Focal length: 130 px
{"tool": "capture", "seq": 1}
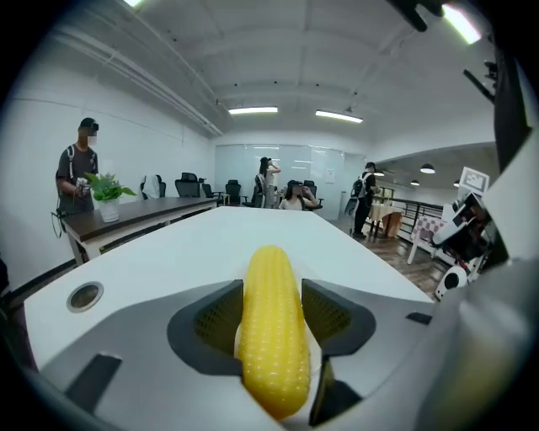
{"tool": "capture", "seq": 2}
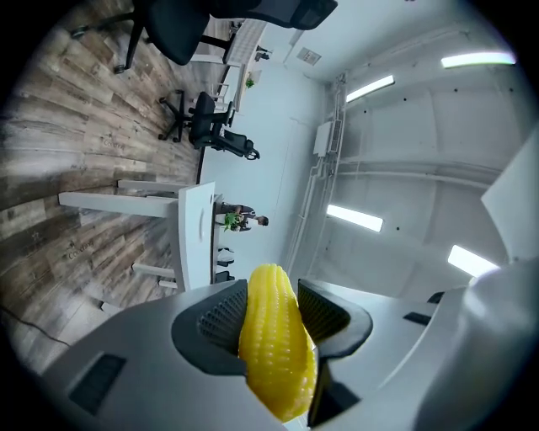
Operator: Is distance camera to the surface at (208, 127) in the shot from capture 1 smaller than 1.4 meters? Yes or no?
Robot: No
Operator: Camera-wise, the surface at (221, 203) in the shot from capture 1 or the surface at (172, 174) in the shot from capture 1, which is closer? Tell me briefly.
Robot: Going with the surface at (172, 174) in the shot from capture 1.
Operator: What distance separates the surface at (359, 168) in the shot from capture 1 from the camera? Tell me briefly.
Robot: It's roughly 3.51 meters from the lens.
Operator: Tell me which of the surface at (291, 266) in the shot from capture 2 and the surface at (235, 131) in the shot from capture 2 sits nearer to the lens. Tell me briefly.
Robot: Closer: the surface at (235, 131) in the shot from capture 2
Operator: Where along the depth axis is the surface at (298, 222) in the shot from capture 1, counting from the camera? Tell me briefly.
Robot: Close to 0.52 meters.
